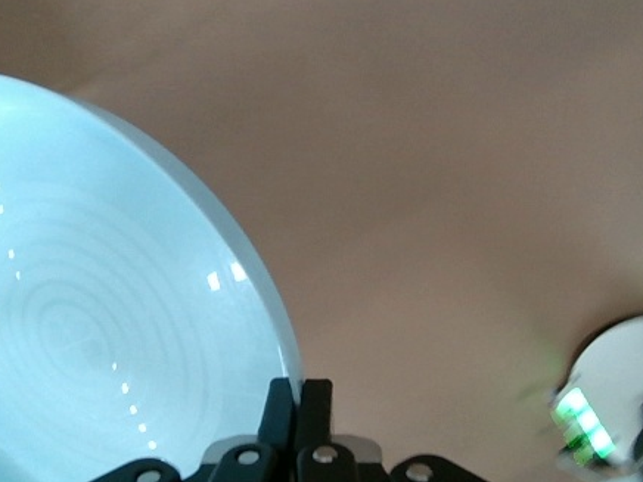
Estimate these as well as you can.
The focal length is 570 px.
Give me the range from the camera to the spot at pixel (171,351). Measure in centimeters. Roughly 18.7 centimeters
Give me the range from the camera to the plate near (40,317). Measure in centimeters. Roughly 20.2 centimeters
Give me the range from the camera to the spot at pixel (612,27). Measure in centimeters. Roughly 44.6 centimeters
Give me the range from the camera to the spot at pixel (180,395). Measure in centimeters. Roughly 19.3 centimeters
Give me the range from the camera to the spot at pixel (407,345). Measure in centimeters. Roughly 61.6 centimeters
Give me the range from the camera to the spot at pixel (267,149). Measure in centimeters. Roughly 49.6 centimeters
